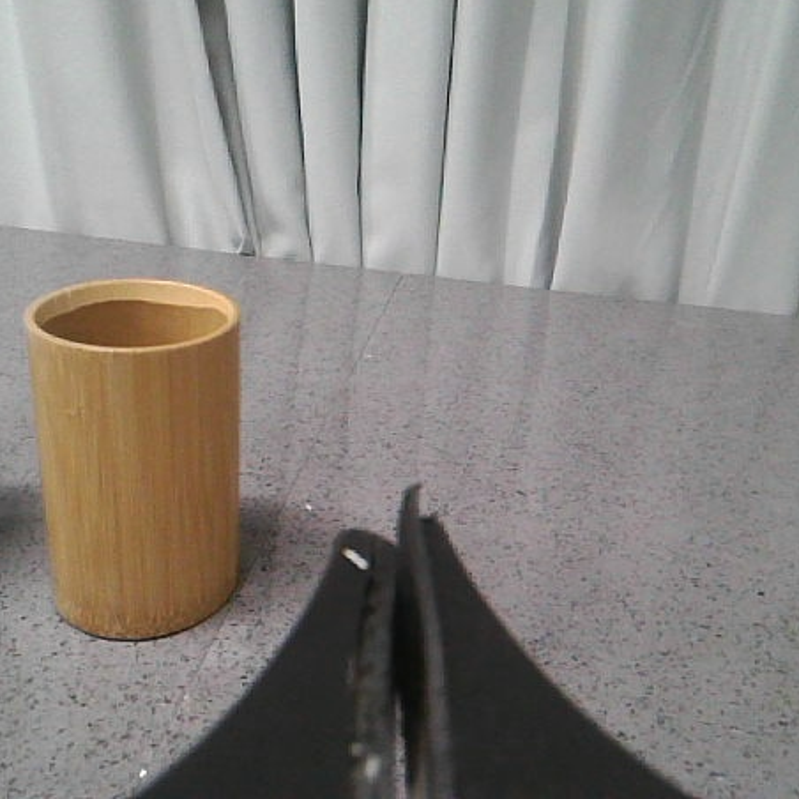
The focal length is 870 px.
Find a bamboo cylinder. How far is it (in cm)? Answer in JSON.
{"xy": [131, 357], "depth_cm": 31.2}
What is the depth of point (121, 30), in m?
0.788
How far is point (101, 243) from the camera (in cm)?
84.9
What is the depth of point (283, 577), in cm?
40.2
